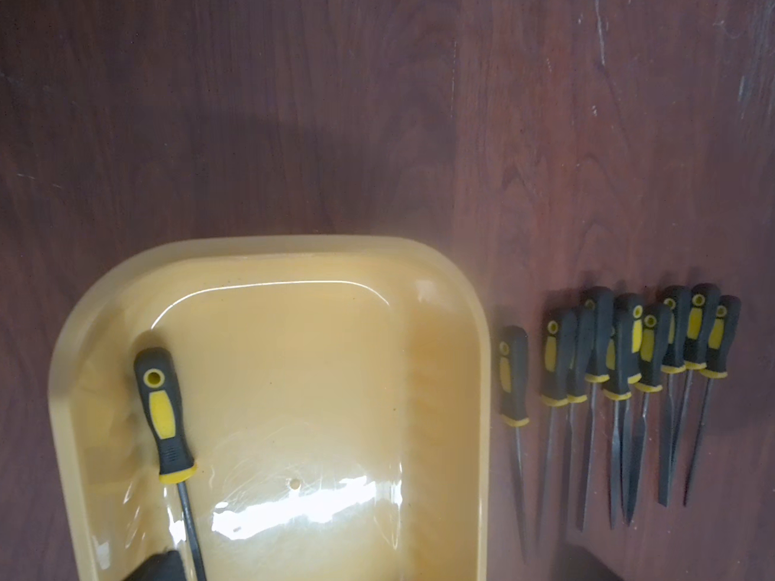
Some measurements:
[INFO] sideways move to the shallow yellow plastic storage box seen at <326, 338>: 25 mm to the left.
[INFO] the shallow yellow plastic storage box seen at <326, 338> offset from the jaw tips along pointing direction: 132 mm.
